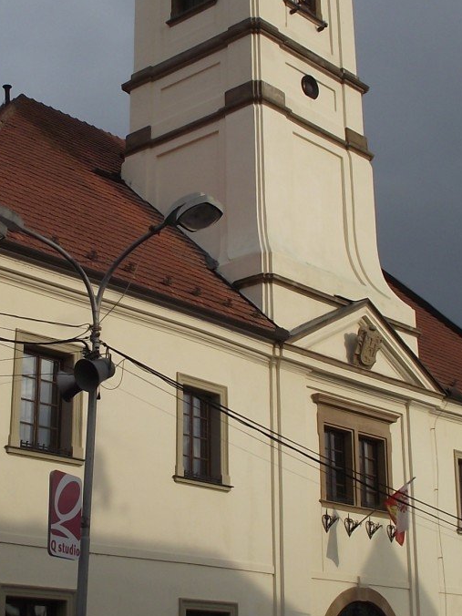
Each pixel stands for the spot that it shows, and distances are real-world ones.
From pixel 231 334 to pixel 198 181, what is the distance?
16.1 ft

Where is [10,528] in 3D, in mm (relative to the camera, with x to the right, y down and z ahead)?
(-3035, 3033, 15800)

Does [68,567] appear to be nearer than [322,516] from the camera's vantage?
Yes

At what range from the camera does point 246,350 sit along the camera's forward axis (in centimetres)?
2093

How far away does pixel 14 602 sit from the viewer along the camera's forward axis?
15.8 meters

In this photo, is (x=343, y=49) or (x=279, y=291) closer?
(x=279, y=291)

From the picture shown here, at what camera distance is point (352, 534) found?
2231cm

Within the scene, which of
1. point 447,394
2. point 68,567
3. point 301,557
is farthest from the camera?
point 447,394

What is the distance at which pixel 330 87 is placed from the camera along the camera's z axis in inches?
1038

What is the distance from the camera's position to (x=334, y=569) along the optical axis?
21.7m

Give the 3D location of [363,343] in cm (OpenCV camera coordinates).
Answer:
(263, 70, 2361)

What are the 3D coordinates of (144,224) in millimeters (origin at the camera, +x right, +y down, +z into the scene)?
(-1699, -1633, 22649)

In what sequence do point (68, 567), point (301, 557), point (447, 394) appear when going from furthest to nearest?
point (447, 394), point (301, 557), point (68, 567)

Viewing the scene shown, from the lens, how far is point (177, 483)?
1869cm

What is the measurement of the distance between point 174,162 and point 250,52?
2.80 meters

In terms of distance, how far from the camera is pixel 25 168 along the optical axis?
67.7 feet

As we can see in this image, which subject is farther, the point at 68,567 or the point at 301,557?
the point at 301,557

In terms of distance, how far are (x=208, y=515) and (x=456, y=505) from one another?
28.4ft

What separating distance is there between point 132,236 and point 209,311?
8.05ft

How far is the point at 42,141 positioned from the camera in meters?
23.0

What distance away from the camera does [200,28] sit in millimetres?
25648

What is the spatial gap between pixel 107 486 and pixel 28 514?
67.6 inches

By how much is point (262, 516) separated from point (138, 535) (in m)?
3.26
